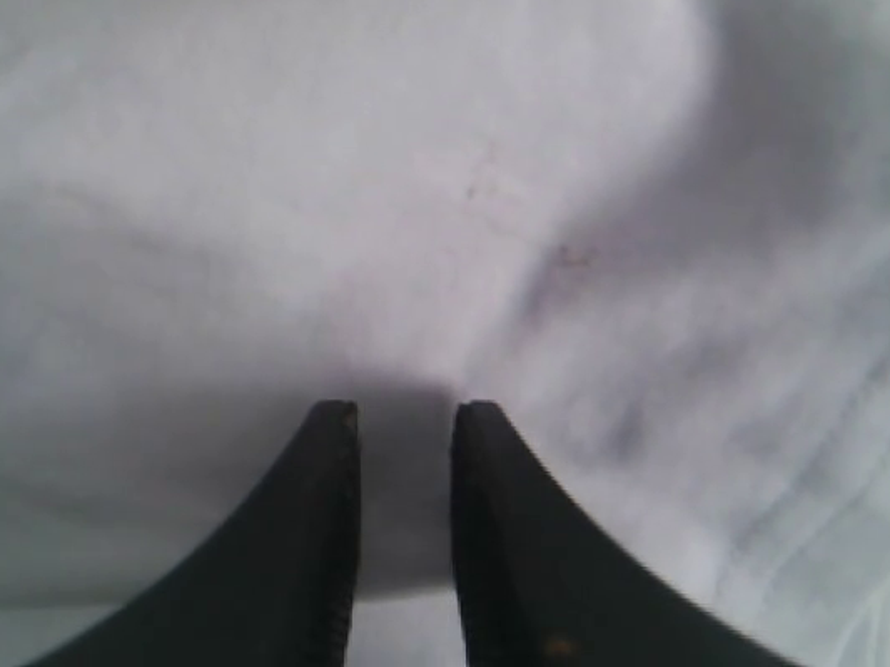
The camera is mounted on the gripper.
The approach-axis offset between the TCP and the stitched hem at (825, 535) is 0.6 cm.
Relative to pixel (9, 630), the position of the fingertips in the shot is higher.
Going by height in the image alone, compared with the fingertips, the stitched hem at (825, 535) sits lower.
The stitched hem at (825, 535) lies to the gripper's right.
